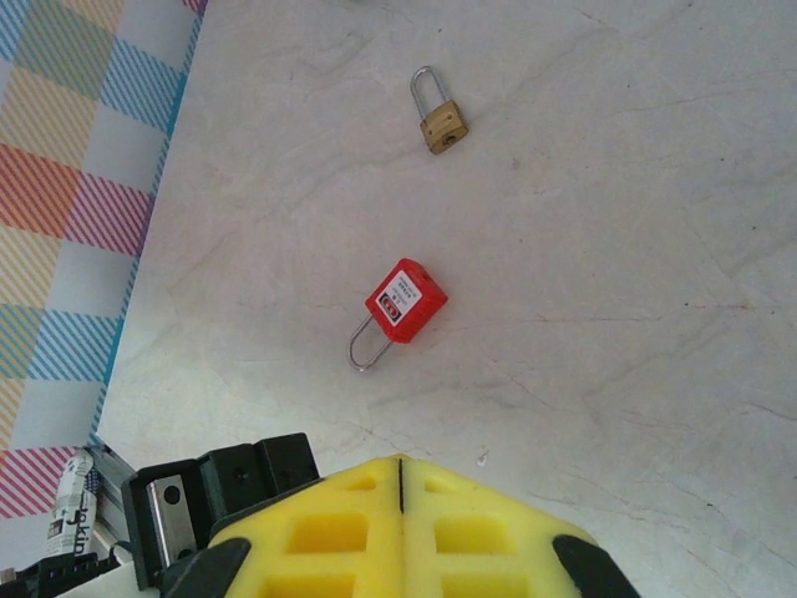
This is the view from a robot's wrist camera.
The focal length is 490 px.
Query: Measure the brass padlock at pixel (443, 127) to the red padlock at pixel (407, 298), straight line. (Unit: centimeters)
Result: 12.3
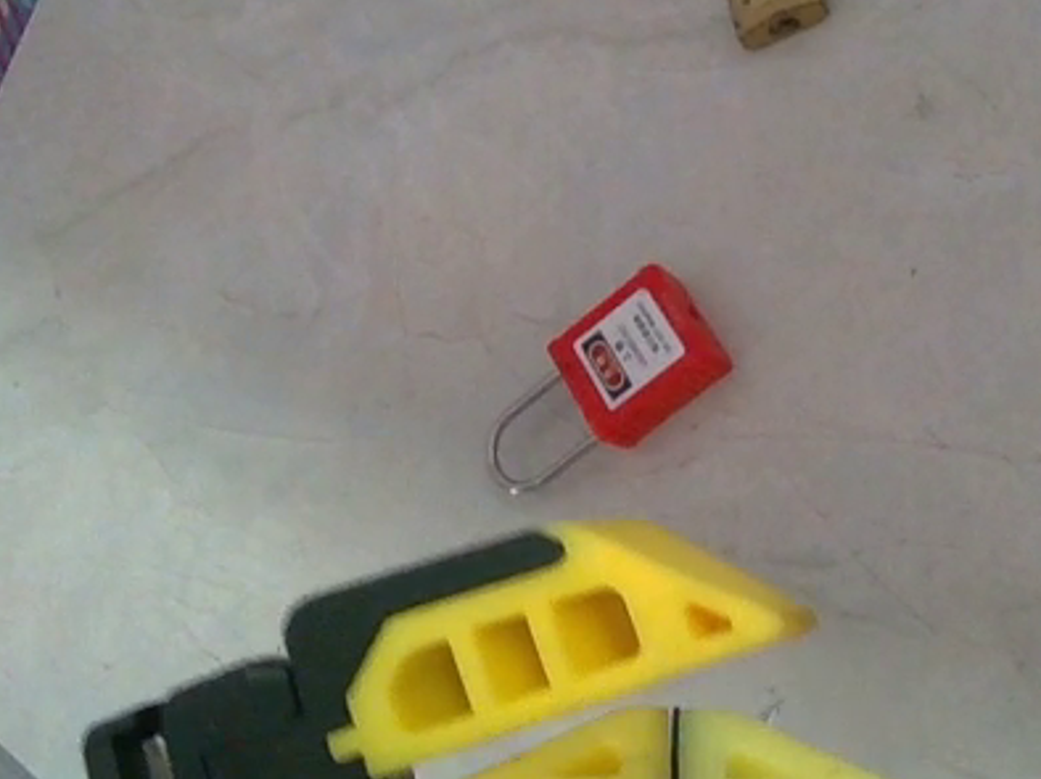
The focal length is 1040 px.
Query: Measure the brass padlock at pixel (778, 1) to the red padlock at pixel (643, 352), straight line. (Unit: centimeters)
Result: 12.2
